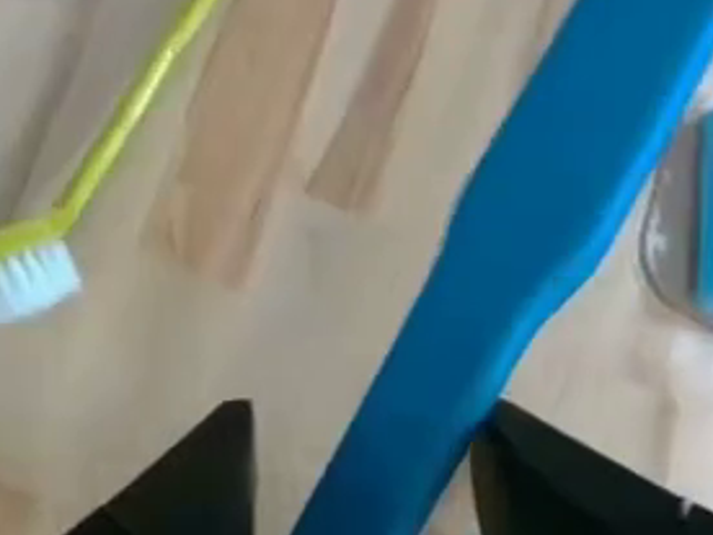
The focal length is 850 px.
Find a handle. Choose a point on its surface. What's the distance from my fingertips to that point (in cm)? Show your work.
Where the fingertips would meet: pixel (381, 445), depth ≈ 10.9 cm
Handle: pixel (590, 130), depth ≈ 10.8 cm
Ahead = object depth − fingertip depth = 10.8 − 10.9 = -0.1 cm
Right of the fingertips ≈ 2.7 cm
Down from the fingertips ≈ -4.0 cm
Total distance = √(ahead² + right² + down²) = √((-0.1)² + 2.7² + (-4.0)²) = 4.8 cm
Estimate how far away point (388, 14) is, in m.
0.37
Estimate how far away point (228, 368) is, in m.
0.32
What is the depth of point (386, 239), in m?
0.35
